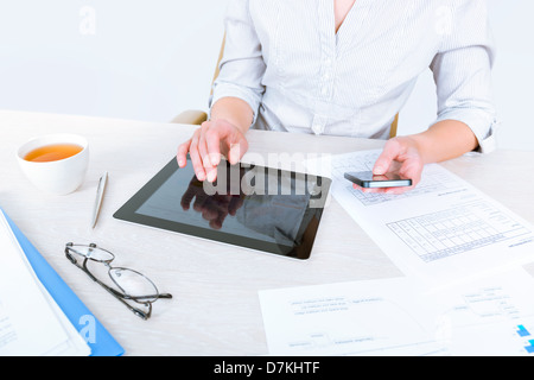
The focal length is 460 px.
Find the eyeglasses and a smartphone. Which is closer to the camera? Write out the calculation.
Eyeglasses: pixel (118, 277), depth: about 51.3 cm
Smartphone: pixel (377, 179), depth: about 62.9 cm
Comparison: 51.3 < 62.9
Closer: eyeglasses
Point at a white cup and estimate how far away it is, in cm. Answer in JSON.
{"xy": [56, 169], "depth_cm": 59.1}
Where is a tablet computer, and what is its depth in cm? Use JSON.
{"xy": [235, 206], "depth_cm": 61.4}
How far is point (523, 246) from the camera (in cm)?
56.1
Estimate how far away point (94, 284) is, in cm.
50.6
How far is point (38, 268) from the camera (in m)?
0.514
